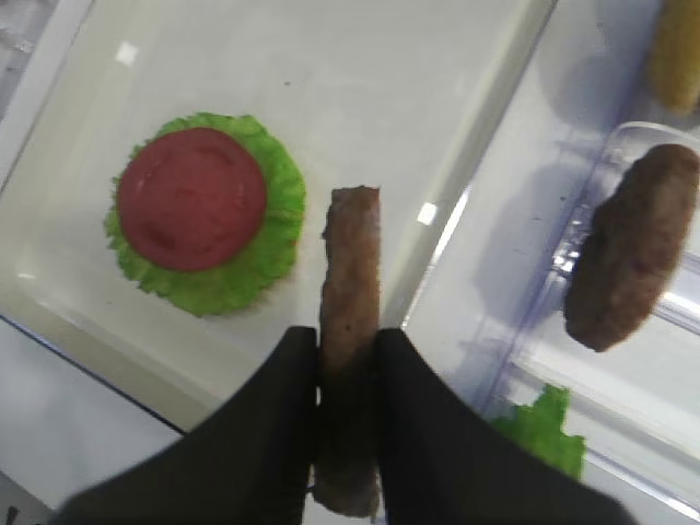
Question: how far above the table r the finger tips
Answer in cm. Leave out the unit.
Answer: 17.8

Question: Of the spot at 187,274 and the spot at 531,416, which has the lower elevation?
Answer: spot at 187,274

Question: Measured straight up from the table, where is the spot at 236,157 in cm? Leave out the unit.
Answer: 2.5

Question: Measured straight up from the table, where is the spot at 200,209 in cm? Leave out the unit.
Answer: 2.7

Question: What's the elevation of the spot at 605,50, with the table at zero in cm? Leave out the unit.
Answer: 0.0

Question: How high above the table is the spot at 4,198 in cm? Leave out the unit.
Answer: 1.8

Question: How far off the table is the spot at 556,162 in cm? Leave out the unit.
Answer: 0.0

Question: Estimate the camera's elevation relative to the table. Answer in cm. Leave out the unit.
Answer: 30.1

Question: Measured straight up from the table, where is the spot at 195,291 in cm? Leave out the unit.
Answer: 2.2

